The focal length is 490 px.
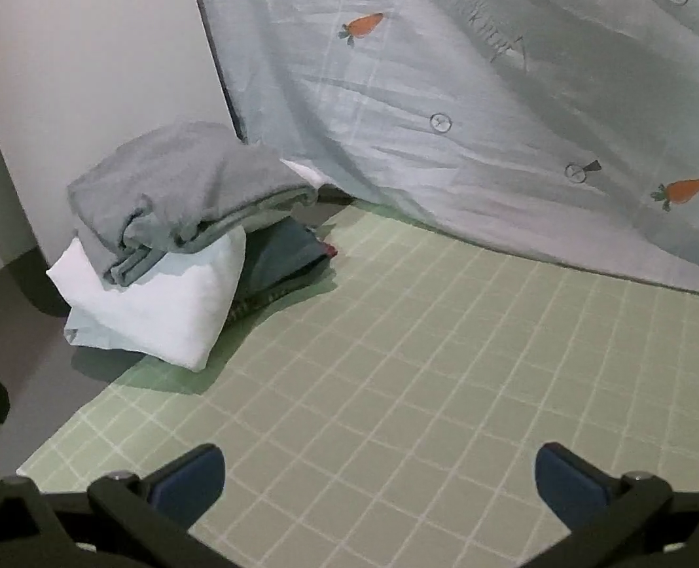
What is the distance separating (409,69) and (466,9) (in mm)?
109

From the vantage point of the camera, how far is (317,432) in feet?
1.438

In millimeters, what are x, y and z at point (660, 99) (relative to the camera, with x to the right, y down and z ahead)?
(336, -212, 429)

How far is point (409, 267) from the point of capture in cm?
65.3

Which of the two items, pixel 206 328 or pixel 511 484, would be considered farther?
pixel 206 328

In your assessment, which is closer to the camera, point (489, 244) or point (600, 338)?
point (600, 338)

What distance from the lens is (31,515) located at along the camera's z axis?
6.3cm

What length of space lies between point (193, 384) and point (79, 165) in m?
0.359

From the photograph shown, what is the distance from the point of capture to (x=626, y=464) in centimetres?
35.6

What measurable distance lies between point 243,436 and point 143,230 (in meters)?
0.226

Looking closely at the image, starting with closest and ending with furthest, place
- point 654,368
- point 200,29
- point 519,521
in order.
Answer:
1. point 519,521
2. point 654,368
3. point 200,29

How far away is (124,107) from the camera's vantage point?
0.626 meters

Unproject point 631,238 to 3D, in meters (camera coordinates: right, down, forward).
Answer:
(0.345, -0.062, 0.527)

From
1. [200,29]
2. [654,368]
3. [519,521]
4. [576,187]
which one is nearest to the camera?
[519,521]

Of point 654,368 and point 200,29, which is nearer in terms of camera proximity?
point 654,368

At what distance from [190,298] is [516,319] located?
36.1 centimetres

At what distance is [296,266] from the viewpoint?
57.8cm

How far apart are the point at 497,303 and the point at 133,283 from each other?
416 millimetres

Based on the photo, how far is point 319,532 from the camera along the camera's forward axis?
1.148ft

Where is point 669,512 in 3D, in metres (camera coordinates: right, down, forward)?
(0.057, 0.040, 0.066)

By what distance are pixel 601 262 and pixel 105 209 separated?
60.1cm

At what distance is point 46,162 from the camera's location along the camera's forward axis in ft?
1.823

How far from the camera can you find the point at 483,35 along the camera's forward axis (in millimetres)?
505
